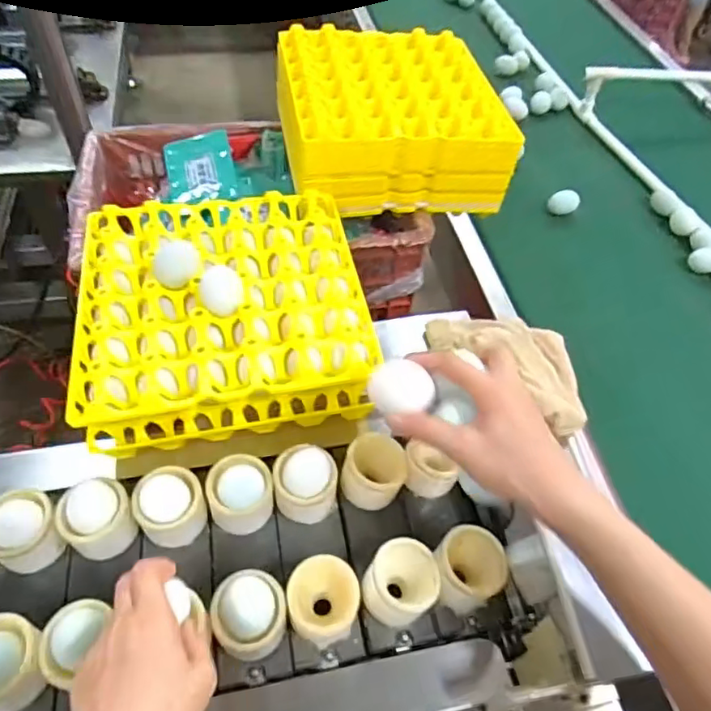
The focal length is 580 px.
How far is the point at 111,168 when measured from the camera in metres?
0.900

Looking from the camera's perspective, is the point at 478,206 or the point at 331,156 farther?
the point at 478,206

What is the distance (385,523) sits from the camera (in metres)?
0.567

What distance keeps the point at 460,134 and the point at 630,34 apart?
132.0cm

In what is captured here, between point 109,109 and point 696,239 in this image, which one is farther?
point 109,109

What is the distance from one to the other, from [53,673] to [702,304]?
1010 mm

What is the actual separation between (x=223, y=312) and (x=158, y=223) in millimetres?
169

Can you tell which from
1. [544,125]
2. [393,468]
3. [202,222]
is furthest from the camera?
[544,125]

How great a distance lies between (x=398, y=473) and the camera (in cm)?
56.5

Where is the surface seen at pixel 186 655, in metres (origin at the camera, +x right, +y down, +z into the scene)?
(-0.109, 0.194, 0.373)

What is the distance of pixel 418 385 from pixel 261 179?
56.5cm

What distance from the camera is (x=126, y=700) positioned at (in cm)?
34.3

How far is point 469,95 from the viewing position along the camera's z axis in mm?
803

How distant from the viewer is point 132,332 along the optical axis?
572 millimetres

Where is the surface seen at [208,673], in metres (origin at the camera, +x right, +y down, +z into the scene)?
(-0.096, 0.207, 0.375)

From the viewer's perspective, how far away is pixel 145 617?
37.9 centimetres

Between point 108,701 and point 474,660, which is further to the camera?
point 474,660

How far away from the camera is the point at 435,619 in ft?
1.690

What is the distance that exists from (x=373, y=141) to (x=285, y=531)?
47.4 centimetres

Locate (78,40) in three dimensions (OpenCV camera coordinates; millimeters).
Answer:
(-761, -866, 1586)

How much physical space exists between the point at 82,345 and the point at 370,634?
1.259ft

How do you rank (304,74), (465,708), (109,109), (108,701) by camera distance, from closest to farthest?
(108,701) < (465,708) < (304,74) < (109,109)

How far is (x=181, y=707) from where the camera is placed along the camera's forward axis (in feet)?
1.149
